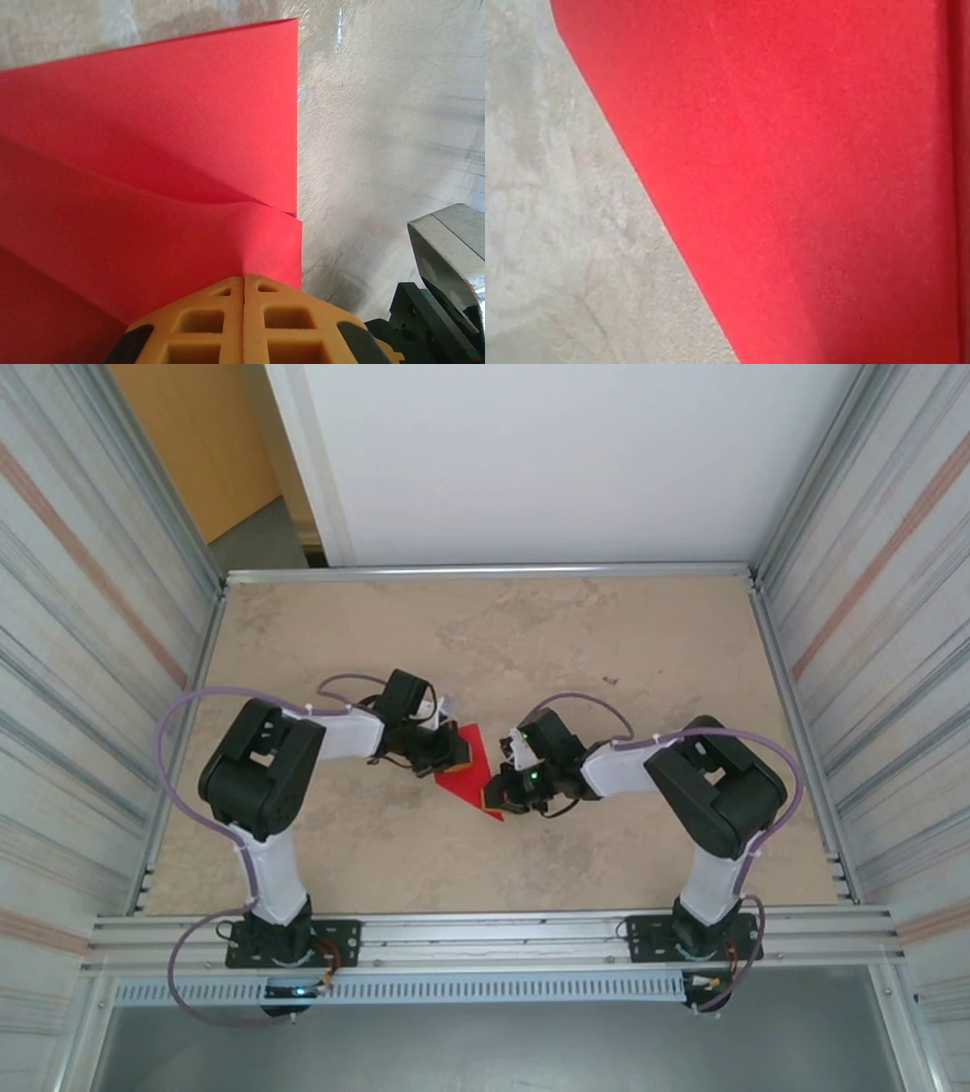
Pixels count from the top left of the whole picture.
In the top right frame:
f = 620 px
For the log: distance between point (x=786, y=33) and the paper near (x=830, y=137)?
Roughly 0.5 inches.
For the log: distance between point (x=520, y=145) and point (x=876, y=118)?
Roughly 5.3 inches.
For the log: distance between point (x=694, y=102) and point (x=647, y=280)?
Roughly 1.9 inches.
For the log: distance between point (x=774, y=176) and point (x=927, y=124)?
Roughly 1.1 inches.
